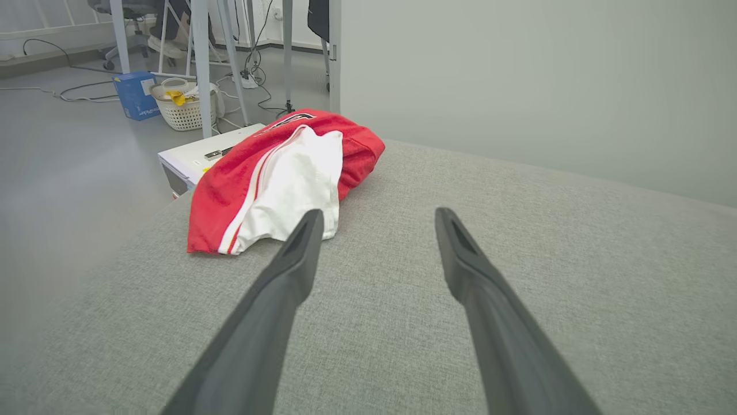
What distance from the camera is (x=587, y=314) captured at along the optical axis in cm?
21.1

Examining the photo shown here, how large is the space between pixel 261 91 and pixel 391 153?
1.498 m

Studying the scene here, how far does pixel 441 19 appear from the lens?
535 mm

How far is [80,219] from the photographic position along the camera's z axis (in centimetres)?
74.3

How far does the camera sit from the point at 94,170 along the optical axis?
0.922 metres

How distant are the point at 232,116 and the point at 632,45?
1388mm

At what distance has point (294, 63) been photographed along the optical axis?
91.60 inches

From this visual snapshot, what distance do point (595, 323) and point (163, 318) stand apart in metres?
0.318

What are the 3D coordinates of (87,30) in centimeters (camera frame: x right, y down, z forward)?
(-200.3, -119.7, 187.5)

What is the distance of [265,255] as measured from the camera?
0.242 m

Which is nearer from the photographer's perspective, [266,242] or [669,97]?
[266,242]

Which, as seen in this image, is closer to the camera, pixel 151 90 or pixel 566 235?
pixel 566 235

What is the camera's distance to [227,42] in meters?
1.102

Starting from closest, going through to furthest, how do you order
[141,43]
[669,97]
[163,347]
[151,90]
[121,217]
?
[163,347], [669,97], [121,217], [151,90], [141,43]

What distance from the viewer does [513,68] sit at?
1.772 ft

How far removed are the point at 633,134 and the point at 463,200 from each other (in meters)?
0.474

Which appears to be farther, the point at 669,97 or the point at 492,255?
the point at 669,97

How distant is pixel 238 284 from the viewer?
219 millimetres

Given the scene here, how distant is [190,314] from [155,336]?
0.080ft

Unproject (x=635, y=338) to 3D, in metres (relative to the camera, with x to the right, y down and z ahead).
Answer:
(0.198, 0.104, 0.197)

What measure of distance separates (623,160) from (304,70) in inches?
82.71

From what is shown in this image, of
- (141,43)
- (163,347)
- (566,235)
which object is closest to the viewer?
(163,347)

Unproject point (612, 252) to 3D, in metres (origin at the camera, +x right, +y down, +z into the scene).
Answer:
(0.238, 0.052, 0.265)
